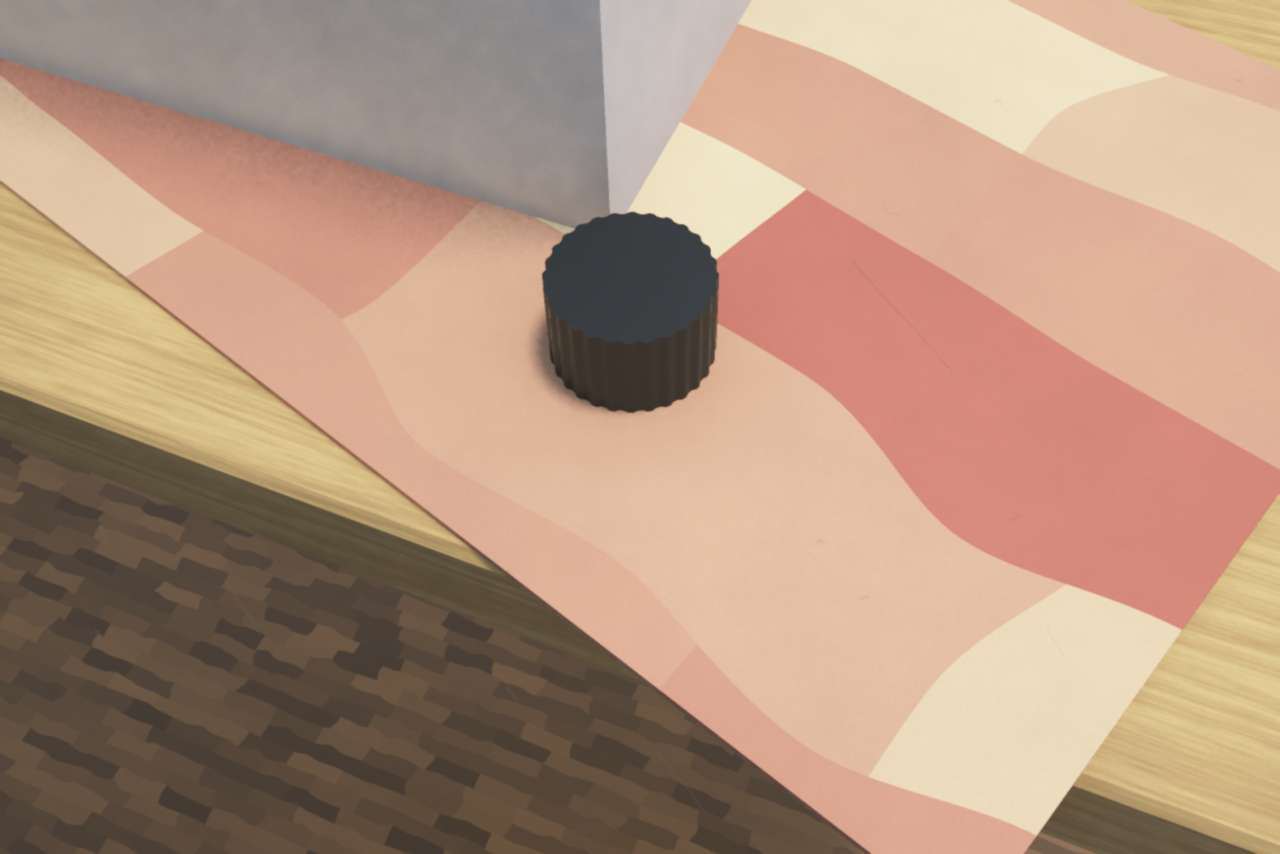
The distance from the point at [77, 59] to the cap seen at [631, 311] is 17.1 cm.
In camera coordinates, the cap seen at [631, 311] has a depth of 28.4 cm.
Weighing the point at [701, 367] against the point at [1183, 71] for camera distance, the nearer is the point at [701, 367].
In the real scene, the point at [1183, 71] and the point at [295, 51] are separated by 21.8 cm, point to point.
From the lens, the point at [926, 419] is about 29.5 cm away.
